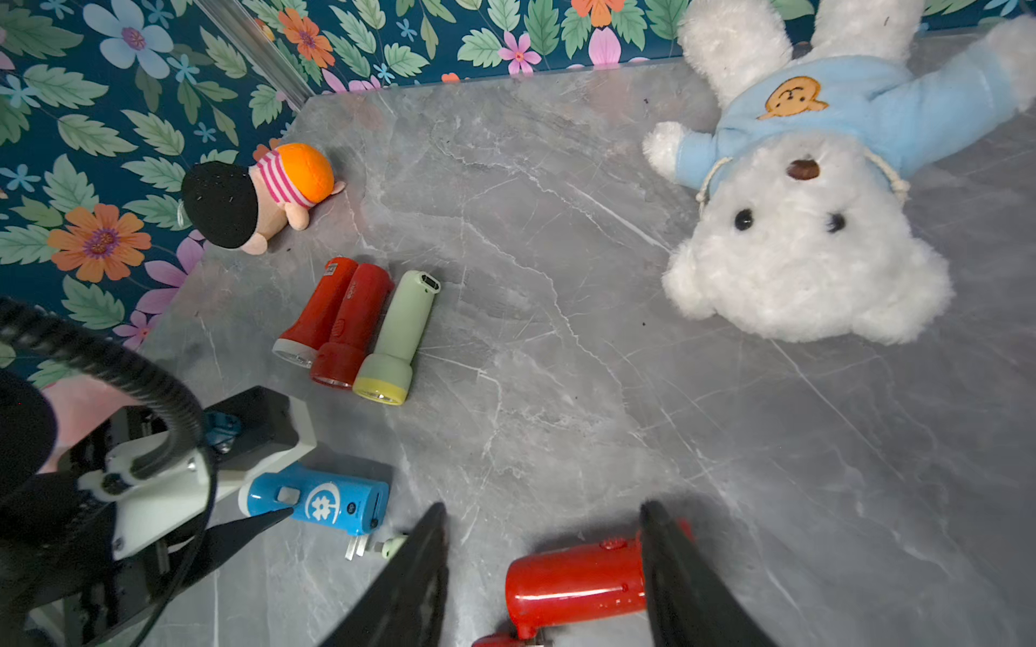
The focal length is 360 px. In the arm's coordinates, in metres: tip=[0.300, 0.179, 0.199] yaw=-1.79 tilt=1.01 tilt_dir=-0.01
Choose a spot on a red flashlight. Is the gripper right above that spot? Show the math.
Red flashlight: at (578, 589)
Where the gripper would land: (619, 529)
Gap right in the picture ≈ -0.023 m
Gap up in the picture ≈ -0.030 m
Picture right, in the arm's axes = (cos(yaw), sin(yaw)) = (cos(-1.79), sin(-1.79)) = (-0.217, -0.976)
Picture up, in the arm's axes = (-sin(yaw), cos(yaw)) = (0.976, -0.217)
Move = gap right · picture right + gap up · picture up = -0.023 · (-0.217, -0.976) + (-0.030) · (0.976, -0.217) = (-0.024, 0.029) m
New position = tip + move = (0.300, 0.179) + (-0.024, 0.029) = (0.276, 0.208) m
Length of the move = √((-0.024)² + 0.029²) = 0.038 m
Lined up (within 0.02 m)? 0.038 ≥ 0.02, so no
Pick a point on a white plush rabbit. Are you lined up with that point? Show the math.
White plush rabbit: at (802, 241)
Where the gripper would land: (619, 529)
Gap right in the picture ≈ 0.124 m
Gap up in the picture ≈ 0.131 m
Picture right, in the arm's axes = (cos(yaw), sin(yaw)) = (cos(-1.79), sin(-1.79)) = (-0.217, -0.976)
Picture up, in the arm's axes = (-sin(yaw), cos(yaw)) = (0.976, -0.217)
Move = gap right · picture right + gap up · picture up = 0.124 · (-0.217, -0.976) + 0.131 · (0.976, -0.217) = (0.101, -0.149) m
New position = tip + move = (0.300, 0.179) + (0.101, -0.149) = (0.401, 0.030) m
Length of the move = √(0.101² + (-0.149)²) = 0.180 m
Lined up (within 0.02 m)? 0.180 ≥ 0.02, so no
